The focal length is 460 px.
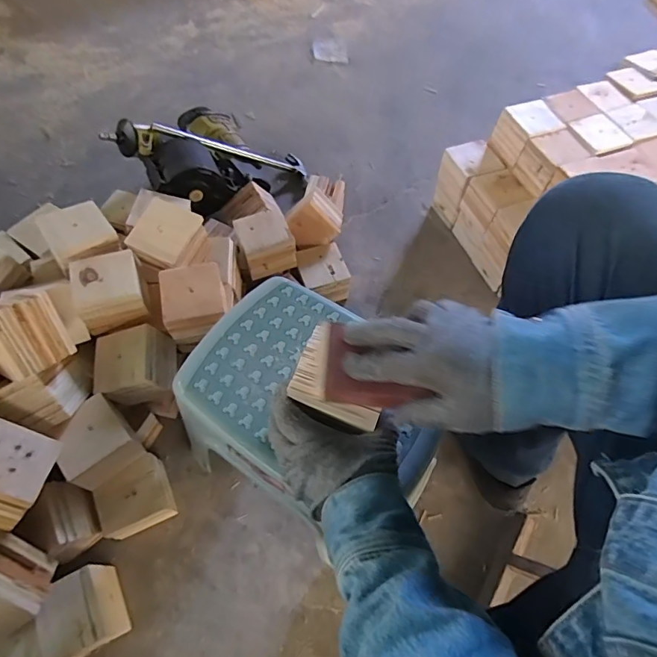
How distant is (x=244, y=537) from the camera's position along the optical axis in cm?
75.8

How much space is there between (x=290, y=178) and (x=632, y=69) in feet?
2.62

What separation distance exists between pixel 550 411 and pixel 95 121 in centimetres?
133.9

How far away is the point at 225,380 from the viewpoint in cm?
55.7

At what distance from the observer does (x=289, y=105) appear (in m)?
1.28

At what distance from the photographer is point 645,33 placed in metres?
1.56

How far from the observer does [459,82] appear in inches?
56.20

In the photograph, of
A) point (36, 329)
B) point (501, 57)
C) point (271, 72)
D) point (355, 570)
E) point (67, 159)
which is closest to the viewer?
point (355, 570)

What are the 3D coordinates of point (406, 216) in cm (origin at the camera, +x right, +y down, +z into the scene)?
(18.7, -27.0, 111.2)

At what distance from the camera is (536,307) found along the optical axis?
19.03 inches

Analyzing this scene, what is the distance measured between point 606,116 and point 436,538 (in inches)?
34.34

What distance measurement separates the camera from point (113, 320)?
72.7cm

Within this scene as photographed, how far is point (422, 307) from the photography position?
0.43m

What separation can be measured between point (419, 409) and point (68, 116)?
4.378 feet

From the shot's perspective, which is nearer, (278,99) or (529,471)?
(529,471)

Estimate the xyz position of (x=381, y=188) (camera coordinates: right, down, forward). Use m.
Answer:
(0.132, -0.346, 1.146)

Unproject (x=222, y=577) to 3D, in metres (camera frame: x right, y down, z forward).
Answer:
(-0.167, 0.391, 0.729)

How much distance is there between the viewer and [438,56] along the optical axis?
1.47 m

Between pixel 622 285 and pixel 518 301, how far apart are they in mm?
106

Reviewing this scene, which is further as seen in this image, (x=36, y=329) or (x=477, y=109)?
(x=477, y=109)

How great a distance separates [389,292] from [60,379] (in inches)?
24.53

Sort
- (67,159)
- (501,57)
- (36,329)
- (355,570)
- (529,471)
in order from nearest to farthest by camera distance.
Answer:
(355,570)
(36,329)
(529,471)
(67,159)
(501,57)
